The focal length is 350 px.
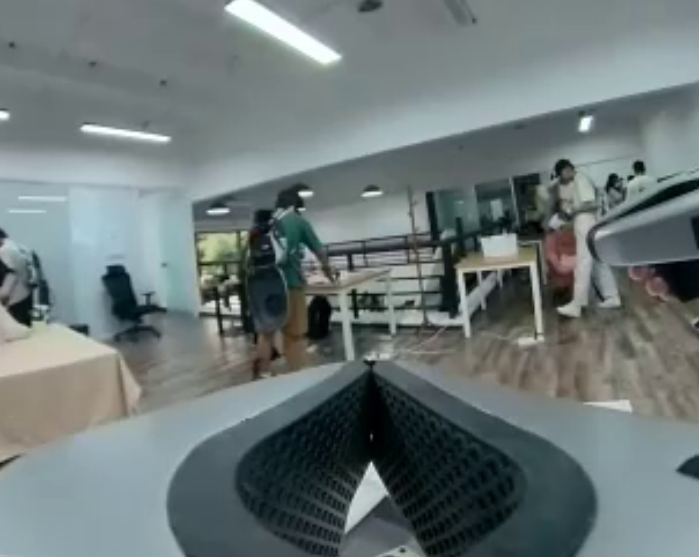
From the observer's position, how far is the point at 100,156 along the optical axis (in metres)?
4.552

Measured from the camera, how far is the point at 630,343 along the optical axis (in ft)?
7.955

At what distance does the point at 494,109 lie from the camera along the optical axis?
3.179 meters

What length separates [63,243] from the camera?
4230 millimetres

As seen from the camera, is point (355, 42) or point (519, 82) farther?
point (355, 42)

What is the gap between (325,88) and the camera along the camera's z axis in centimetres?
409.3

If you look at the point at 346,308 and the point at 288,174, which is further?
the point at 288,174

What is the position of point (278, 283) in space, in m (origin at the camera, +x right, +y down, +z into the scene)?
(-0.526, 0.042, 2.643)

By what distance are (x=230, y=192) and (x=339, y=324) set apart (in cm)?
272.4

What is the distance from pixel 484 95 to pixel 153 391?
4331mm

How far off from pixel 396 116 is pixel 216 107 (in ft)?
10.773

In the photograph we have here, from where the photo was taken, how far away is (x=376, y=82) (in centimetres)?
373.5

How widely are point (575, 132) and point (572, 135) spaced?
0.231ft

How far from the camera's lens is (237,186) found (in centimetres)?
525.9

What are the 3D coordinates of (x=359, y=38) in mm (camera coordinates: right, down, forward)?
(99, -2786, 3441)

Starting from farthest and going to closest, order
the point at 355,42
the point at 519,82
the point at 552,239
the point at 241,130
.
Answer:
the point at 241,130 → the point at 552,239 → the point at 355,42 → the point at 519,82

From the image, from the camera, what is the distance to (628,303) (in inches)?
128.84

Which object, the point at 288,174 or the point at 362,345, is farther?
the point at 288,174

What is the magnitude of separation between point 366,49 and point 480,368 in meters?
3.755

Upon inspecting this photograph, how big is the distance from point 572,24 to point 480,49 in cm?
102.8

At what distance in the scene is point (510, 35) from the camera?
285.7 centimetres

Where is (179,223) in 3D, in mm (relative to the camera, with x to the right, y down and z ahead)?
(-3058, -896, 5945)

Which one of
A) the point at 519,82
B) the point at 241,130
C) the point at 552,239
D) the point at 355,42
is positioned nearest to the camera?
the point at 519,82
